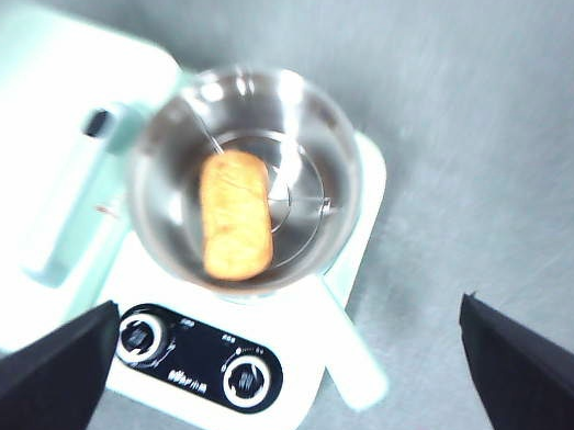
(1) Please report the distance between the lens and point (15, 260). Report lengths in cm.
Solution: About 36.1 cm.
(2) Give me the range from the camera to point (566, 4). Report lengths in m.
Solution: Depth: 0.501 m.
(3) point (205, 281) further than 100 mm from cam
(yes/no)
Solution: Yes.
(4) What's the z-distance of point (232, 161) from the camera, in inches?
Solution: Somewhere near 13.1 in.
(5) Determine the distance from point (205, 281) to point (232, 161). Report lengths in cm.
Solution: Best guess: 8.3 cm.
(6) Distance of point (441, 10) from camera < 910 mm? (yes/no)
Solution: Yes.
